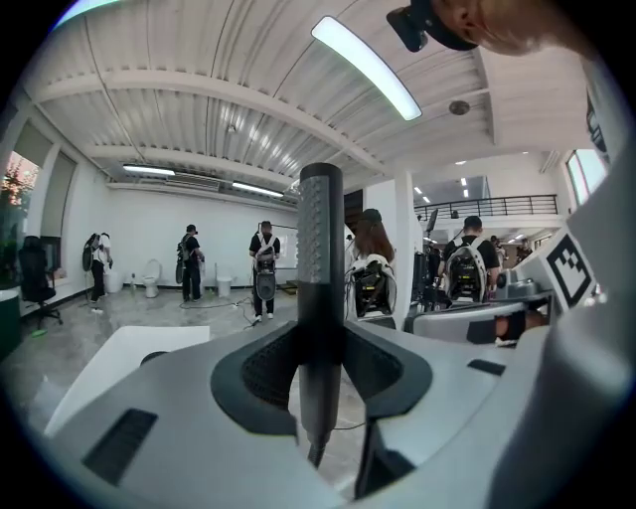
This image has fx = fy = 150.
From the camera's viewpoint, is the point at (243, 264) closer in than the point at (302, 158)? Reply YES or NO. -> NO.
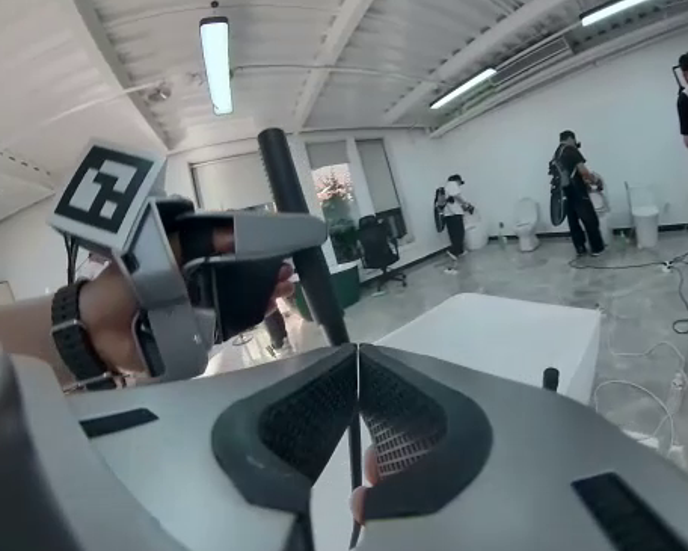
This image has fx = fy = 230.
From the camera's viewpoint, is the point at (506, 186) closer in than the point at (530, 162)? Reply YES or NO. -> NO.
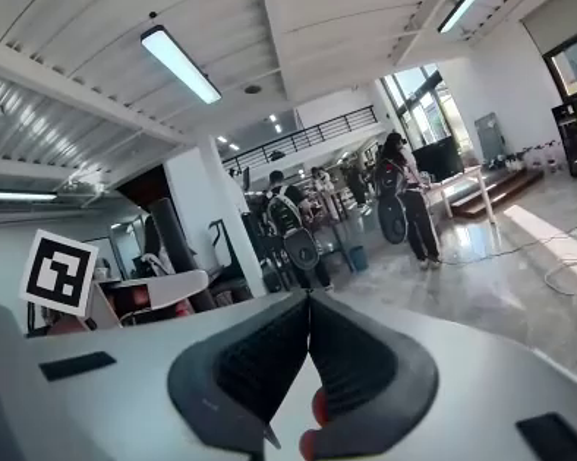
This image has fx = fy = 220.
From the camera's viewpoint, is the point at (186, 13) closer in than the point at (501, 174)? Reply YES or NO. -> YES.
